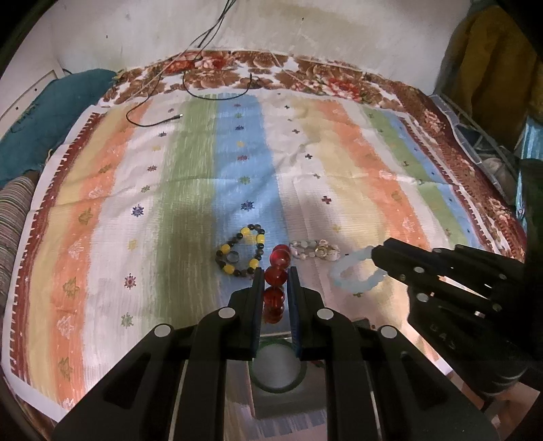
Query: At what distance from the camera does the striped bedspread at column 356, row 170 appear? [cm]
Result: 43.2
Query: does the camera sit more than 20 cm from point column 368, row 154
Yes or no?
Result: Yes
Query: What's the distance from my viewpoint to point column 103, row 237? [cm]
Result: 25.6
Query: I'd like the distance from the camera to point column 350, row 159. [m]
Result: 0.450
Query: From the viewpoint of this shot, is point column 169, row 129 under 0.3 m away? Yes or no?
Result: No
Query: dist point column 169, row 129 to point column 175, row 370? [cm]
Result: 51.1
